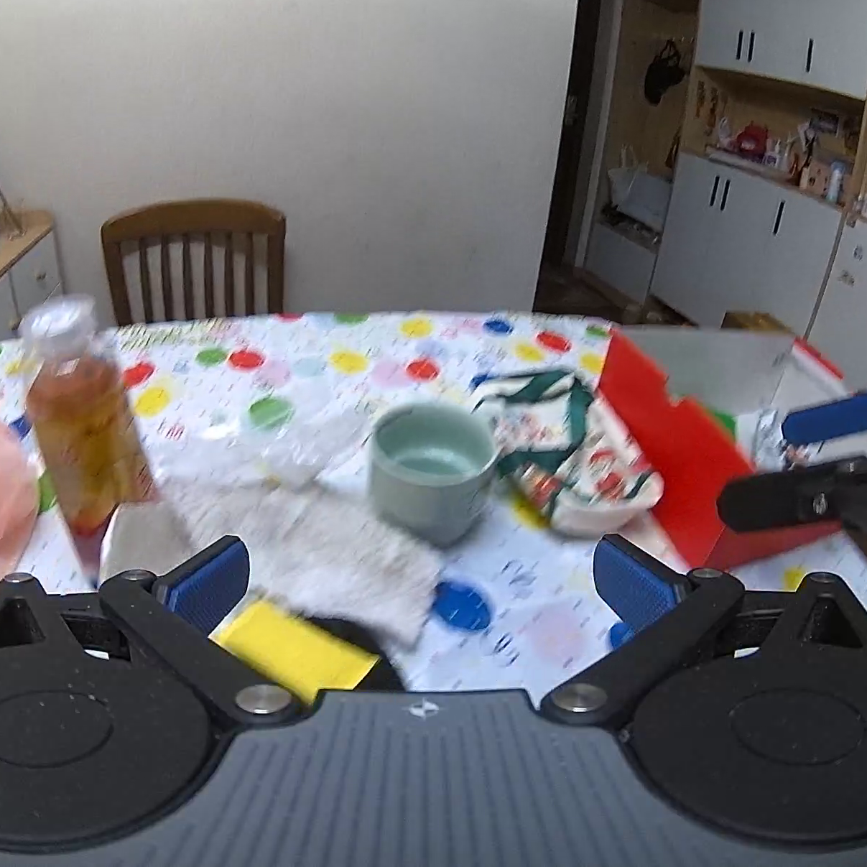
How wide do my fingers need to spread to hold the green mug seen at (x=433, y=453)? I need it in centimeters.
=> ~8.0 centimeters
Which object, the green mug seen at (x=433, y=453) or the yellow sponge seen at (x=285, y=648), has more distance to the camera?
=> The green mug
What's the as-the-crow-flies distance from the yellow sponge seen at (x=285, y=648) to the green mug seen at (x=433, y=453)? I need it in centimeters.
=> ~19.1 centimeters
